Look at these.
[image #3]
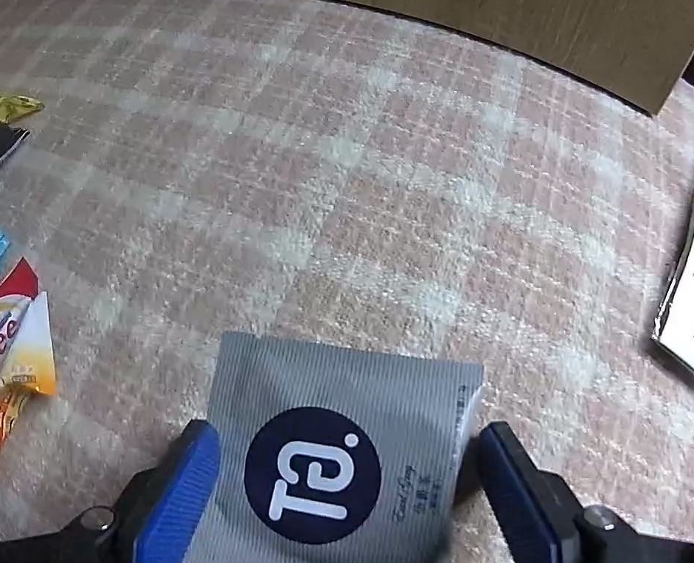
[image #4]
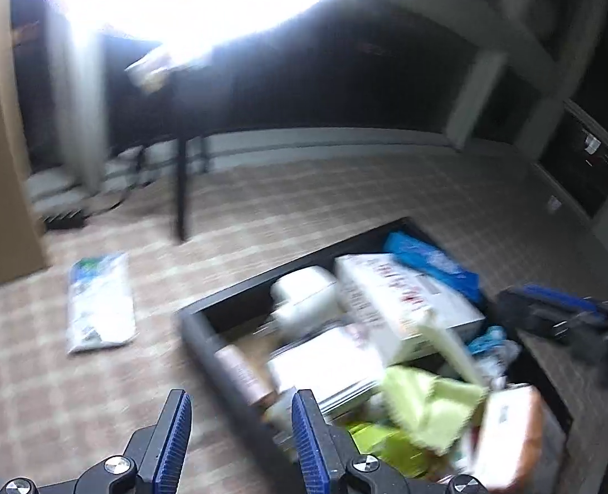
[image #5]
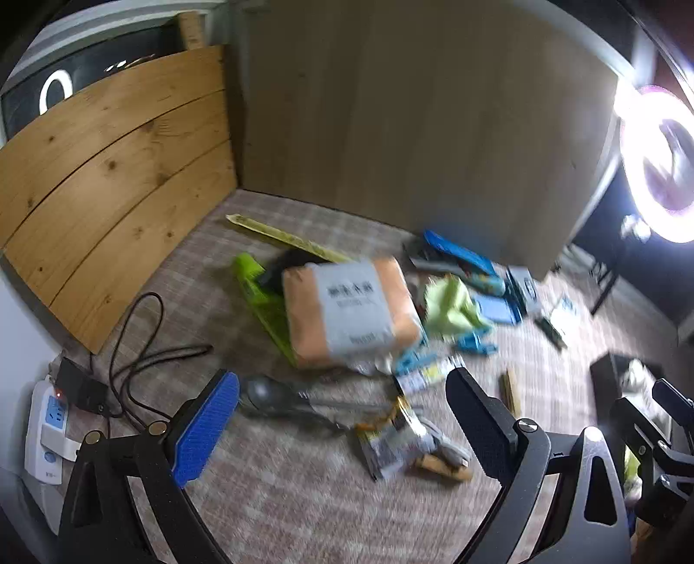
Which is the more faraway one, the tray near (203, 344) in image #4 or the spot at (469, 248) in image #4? The spot at (469, 248) in image #4.
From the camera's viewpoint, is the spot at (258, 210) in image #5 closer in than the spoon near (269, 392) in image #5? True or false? False.
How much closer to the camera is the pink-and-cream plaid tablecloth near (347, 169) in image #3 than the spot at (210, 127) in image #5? 6.4 in.
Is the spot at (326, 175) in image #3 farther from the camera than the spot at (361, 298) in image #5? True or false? False.
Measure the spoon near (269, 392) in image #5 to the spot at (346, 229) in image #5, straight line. Around 9.7 in.
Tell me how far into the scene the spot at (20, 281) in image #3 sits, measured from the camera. Around 5.1 in.
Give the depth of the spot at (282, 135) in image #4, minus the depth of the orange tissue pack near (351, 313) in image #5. 13.4 in.
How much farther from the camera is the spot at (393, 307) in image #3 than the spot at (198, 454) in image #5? 2.4 in.
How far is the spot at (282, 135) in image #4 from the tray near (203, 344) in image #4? Around 16.1 in.
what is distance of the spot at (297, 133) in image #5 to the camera Around 12.8 in.
